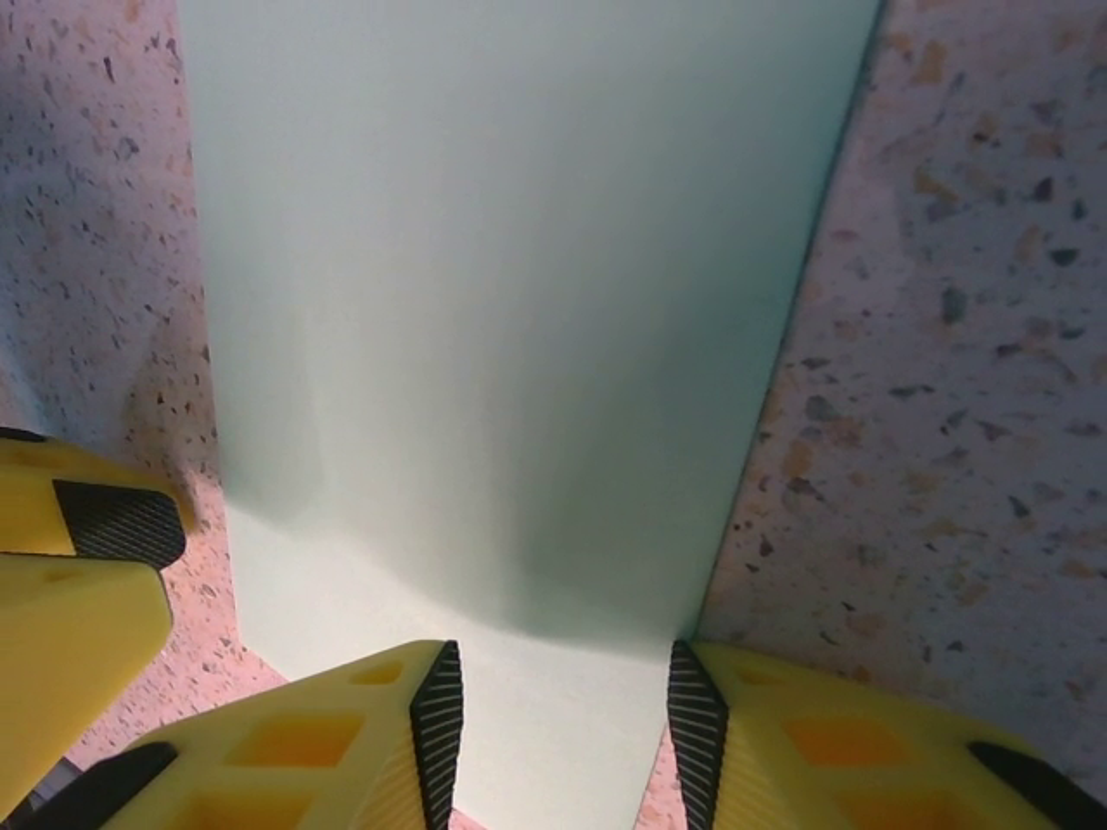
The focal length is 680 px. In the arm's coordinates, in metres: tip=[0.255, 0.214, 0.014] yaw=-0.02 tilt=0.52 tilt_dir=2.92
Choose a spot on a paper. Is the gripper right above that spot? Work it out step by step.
Paper: pixel (519, 294)
Where the gripper would land: (592, 640)
Error right in the picture ≈ -0.010 m
Error up in the picture ≈ 0.051 m
Picture right, in the arm's axes = (cos(yaw), sin(yaw)) = (cos(-0.02), sin(-0.02)) = (1.000, -0.020)
Picture up, in the arm's axes = (-sin(yaw), cos(yaw)) = (0.020, 1.000)
Move = error right * picture right + error up * picture up = -0.010 * (1.000, -0.020) + 0.051 * (0.020, 1.000) = (-0.009, 0.051) m
New position = tip + move = (0.255, 0.214) + (-0.009, 0.051) = (0.246, 0.265) m
Distance to move = sqrt((-0.009)^2 + 0.051^2) = 0.052 m
Lined up (within 0.02 m)? 0.052 >= 0.02, so no
